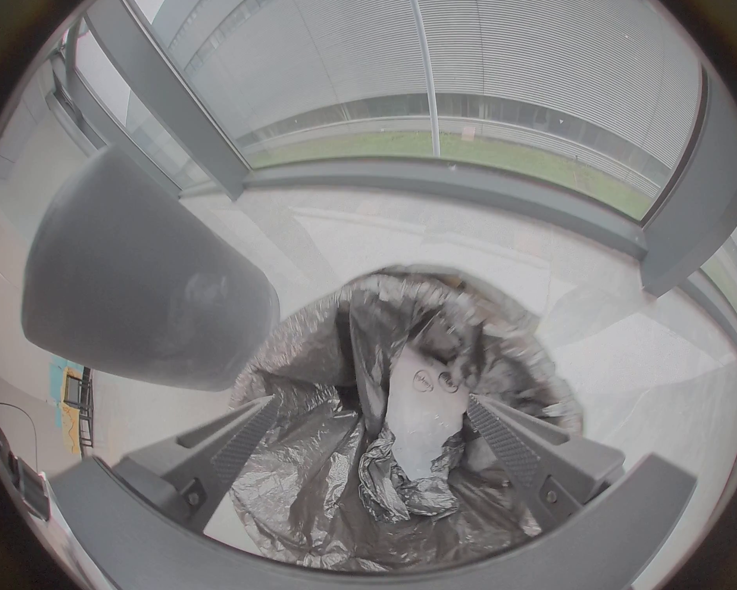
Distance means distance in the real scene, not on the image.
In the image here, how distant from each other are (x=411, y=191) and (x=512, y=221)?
25.4 cm

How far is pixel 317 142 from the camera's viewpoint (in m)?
0.54

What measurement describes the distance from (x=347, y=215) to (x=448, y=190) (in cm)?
25.9

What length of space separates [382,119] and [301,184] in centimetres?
36.6

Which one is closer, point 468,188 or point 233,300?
point 233,300

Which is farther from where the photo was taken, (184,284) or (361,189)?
(361,189)

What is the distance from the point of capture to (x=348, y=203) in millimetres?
535

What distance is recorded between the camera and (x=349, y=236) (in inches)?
19.03

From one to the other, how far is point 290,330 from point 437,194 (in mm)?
472

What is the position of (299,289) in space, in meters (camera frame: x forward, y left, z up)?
(0.458, 0.160, 0.012)

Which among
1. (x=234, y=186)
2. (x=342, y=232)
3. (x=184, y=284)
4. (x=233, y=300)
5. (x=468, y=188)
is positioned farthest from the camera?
(x=234, y=186)

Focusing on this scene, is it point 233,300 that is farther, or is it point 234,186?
point 234,186

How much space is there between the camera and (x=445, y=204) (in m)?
0.44

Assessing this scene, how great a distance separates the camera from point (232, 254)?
8.95 inches

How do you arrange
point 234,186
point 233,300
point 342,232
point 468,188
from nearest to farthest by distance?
point 233,300 → point 468,188 → point 342,232 → point 234,186

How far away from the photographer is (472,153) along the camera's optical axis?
0.38m

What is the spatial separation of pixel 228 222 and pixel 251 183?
204 millimetres

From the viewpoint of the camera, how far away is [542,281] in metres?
0.31

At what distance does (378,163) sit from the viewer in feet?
1.67

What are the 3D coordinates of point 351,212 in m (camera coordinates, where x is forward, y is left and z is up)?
(0.517, 0.046, 0.218)

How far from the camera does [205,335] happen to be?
0.18 metres

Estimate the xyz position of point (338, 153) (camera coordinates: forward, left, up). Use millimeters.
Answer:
(557, 95, 444)

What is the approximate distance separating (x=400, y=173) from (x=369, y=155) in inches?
5.31
